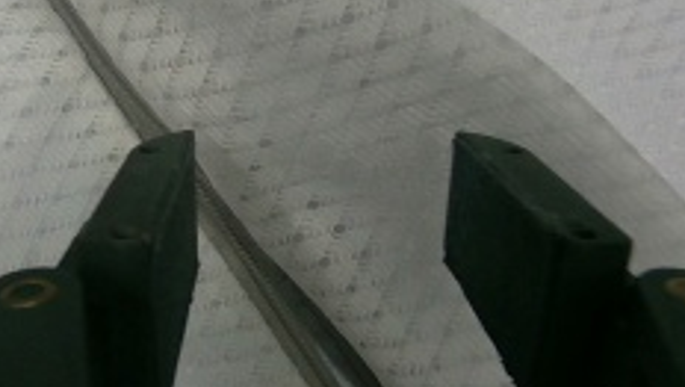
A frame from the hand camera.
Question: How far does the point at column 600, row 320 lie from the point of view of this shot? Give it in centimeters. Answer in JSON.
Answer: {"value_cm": 7.9}

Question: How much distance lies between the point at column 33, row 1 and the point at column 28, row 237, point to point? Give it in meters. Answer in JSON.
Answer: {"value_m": 0.056}

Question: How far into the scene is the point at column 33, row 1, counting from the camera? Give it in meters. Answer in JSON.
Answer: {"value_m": 0.143}

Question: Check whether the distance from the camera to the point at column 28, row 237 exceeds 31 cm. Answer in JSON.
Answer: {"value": false}

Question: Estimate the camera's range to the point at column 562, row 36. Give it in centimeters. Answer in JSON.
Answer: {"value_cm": 17.1}

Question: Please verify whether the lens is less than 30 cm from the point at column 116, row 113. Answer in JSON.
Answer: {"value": true}

